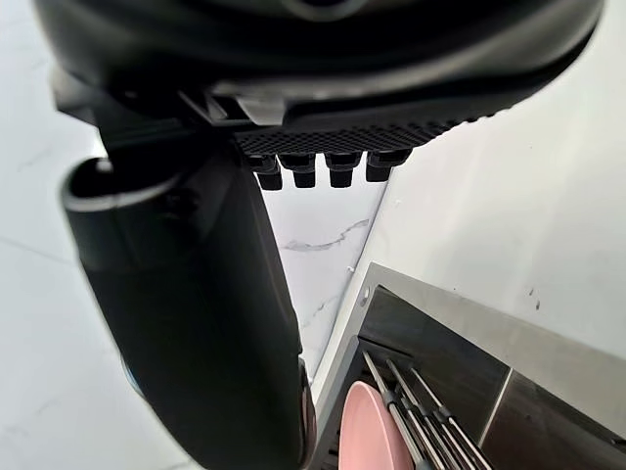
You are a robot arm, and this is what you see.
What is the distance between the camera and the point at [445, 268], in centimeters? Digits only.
23.0
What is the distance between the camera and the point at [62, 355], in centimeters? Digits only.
49.1
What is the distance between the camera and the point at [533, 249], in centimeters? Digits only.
14.8
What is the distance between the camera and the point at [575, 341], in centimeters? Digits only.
11.1
